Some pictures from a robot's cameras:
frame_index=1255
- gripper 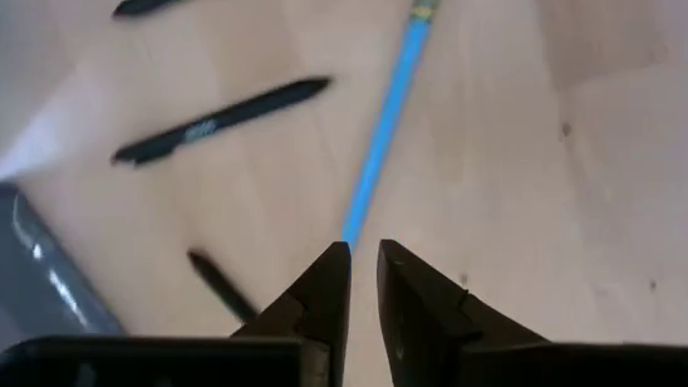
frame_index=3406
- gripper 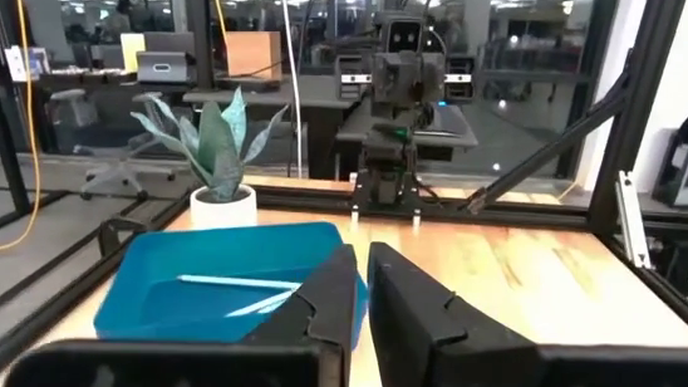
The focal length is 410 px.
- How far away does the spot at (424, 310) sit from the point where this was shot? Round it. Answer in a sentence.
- The spot at (424, 310) has a depth from the camera of 7 cm.
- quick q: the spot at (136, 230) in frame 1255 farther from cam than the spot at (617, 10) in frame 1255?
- yes
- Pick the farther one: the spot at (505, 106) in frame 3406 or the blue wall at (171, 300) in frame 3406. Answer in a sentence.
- Of the spot at (505, 106) in frame 3406 and the blue wall at (171, 300) in frame 3406, the more remote from the camera is the spot at (505, 106) in frame 3406.
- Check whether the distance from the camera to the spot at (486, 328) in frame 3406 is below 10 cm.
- yes
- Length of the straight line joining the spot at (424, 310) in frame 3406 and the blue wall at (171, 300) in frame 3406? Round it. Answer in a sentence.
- In the real scene, the spot at (424, 310) in frame 3406 and the blue wall at (171, 300) in frame 3406 are separated by 49 cm, point to point.
